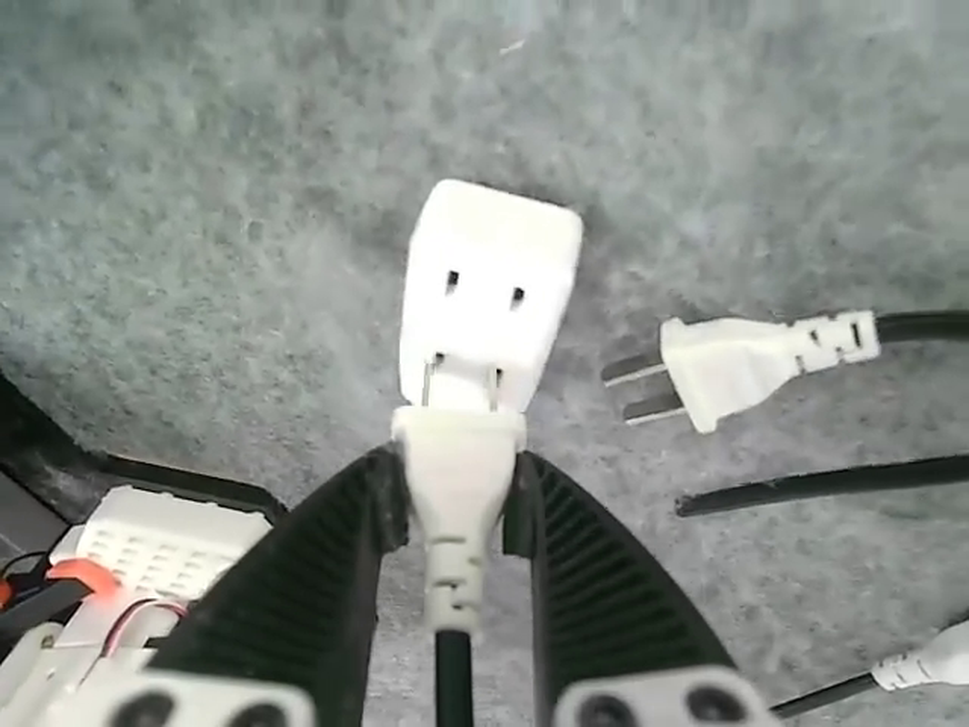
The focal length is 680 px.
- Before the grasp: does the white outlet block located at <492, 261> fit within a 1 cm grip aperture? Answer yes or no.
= No
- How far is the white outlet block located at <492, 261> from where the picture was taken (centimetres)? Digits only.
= 12.9
